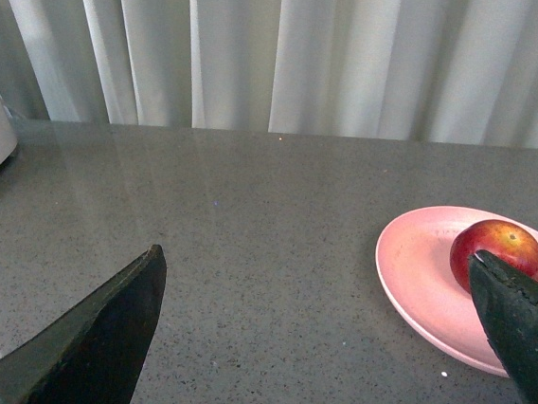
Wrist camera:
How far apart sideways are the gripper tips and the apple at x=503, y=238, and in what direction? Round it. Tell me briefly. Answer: Close to 21 cm right.
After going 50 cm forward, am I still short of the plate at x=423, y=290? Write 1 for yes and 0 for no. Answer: 0
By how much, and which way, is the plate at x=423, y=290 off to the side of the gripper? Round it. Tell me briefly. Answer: Maybe 14 cm right.
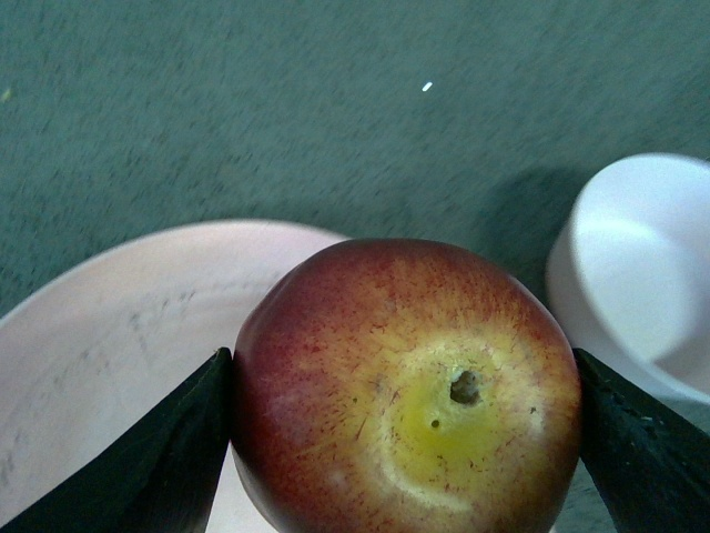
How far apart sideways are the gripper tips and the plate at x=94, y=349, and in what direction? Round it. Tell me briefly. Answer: Close to 12 cm left.
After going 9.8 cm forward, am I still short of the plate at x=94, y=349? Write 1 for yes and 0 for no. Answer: 0
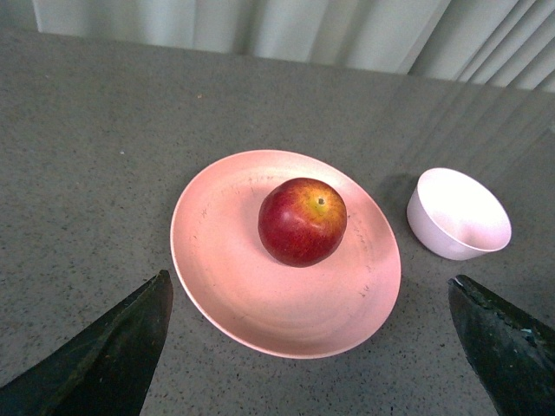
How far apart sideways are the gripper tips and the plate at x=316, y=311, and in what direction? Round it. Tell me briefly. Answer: Close to 3 cm right.
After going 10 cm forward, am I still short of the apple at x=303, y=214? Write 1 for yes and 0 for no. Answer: 1
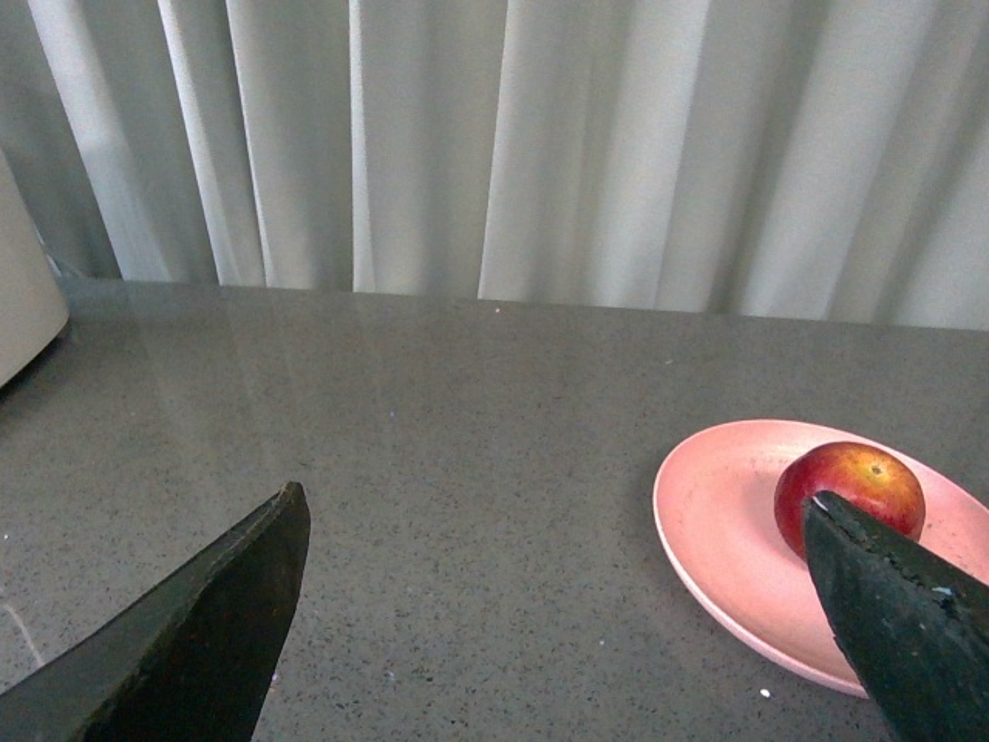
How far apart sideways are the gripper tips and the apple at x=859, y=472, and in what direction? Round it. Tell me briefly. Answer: Close to 21 cm right.
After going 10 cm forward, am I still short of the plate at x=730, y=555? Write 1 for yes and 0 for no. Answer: 1
